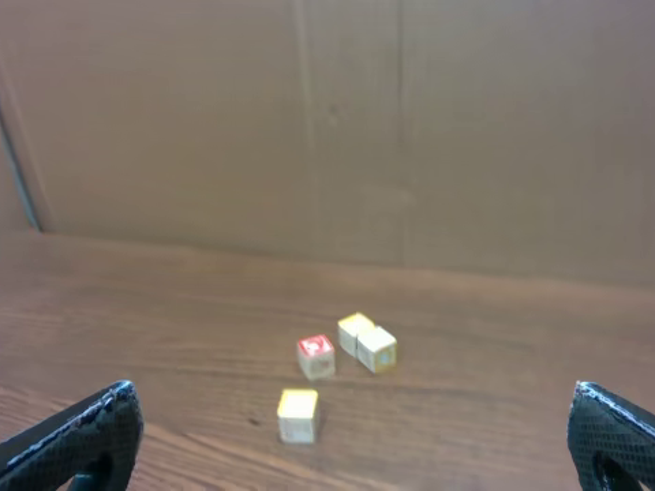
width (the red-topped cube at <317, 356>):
1.5 in.
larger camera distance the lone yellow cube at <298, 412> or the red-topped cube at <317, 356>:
The red-topped cube.
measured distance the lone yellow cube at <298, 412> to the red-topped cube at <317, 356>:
3.2 in.
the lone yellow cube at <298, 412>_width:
1.3 in.
